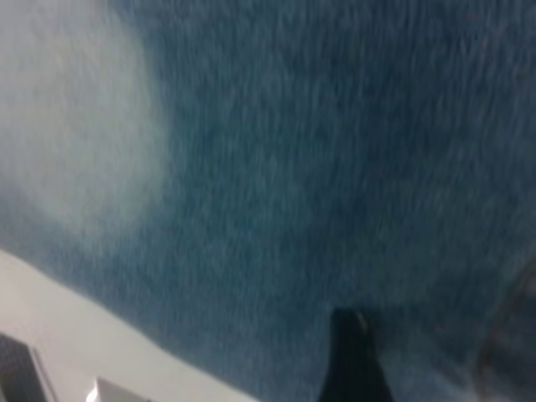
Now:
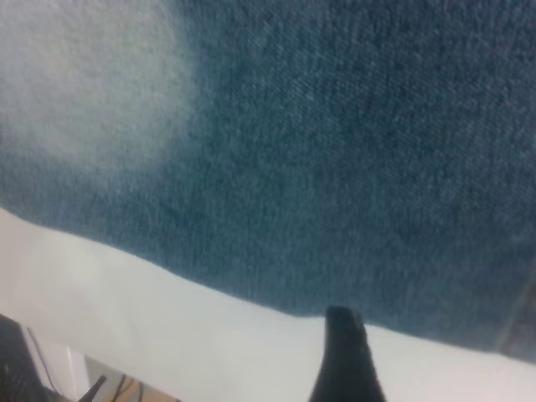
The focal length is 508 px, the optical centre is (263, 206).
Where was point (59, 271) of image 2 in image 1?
out of view
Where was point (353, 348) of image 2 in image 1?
on the gripper
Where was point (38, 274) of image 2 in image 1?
out of view
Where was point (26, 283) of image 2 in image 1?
out of view
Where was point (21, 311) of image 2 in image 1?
out of view
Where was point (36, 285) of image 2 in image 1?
out of view
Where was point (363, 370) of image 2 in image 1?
on the gripper
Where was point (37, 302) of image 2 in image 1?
out of view
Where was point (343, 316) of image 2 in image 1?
on the gripper
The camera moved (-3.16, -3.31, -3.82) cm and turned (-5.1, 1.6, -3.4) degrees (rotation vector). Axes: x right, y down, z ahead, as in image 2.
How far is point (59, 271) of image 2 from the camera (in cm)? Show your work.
Match in image 1: out of view, so can't triangulate
Depth by eye ≈ 27.9 cm
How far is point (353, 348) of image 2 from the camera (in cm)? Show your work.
Match in image 1: it moves with the camera, so can't triangulate
Depth by eye ≈ 10.2 cm
